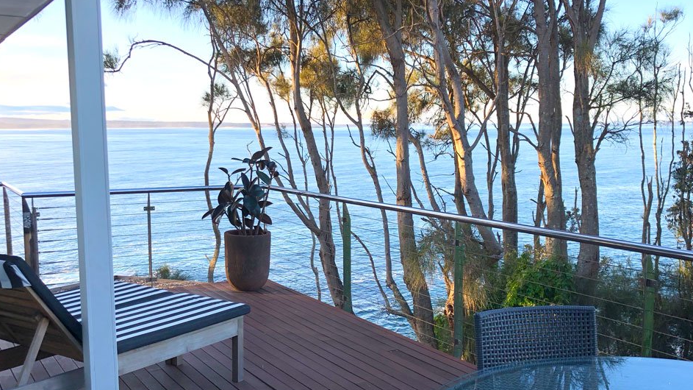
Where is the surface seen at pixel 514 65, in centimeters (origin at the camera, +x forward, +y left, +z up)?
(1445, -358, 277)

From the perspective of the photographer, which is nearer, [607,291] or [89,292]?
[89,292]

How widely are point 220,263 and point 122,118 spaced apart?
622 centimetres

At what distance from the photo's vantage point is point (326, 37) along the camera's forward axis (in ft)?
37.9

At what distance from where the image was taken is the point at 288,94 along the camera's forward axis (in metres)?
13.3

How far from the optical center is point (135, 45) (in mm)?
12836

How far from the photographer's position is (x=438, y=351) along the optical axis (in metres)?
3.85

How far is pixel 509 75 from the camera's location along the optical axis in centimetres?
1466

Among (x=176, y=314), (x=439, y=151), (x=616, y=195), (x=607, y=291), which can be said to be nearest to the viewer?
(x=176, y=314)

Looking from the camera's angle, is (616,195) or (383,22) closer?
(383,22)

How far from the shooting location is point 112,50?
41.9 ft

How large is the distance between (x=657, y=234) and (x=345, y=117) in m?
9.06

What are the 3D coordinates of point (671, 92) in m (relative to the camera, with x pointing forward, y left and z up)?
(16.07, -7.71, 2.43)

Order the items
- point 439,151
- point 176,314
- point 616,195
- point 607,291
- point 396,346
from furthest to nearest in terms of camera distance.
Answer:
point 616,195 → point 439,151 → point 607,291 → point 396,346 → point 176,314

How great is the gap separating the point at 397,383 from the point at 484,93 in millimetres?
12001

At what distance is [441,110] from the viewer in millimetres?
14202

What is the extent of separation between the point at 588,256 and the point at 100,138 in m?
10.2

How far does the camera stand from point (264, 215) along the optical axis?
17.1 feet

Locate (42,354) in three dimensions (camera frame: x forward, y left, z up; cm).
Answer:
(312, 142, -74)

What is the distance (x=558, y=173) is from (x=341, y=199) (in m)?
9.66

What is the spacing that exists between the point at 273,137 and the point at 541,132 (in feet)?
92.5

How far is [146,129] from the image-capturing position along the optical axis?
50.7m

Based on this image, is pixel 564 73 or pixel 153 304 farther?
pixel 564 73
